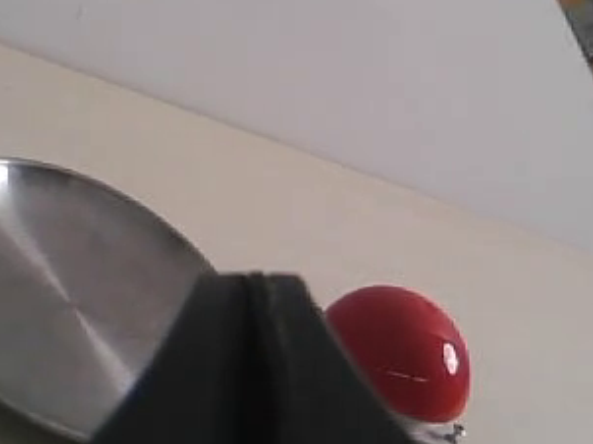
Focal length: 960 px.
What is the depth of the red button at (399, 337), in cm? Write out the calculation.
Actual size: about 8.3 cm
Edge pixels: (365, 288), (456, 416)
Size in the image = sqrt((456 - 365)^2 + (416 - 288)^2) = 157 px
Depth = focal length * actual size / size in the image = 960 * 8.3 / 157 = 50.8 cm
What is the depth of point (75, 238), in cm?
53.8
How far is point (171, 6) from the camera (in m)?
0.72
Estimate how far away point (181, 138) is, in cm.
73.5
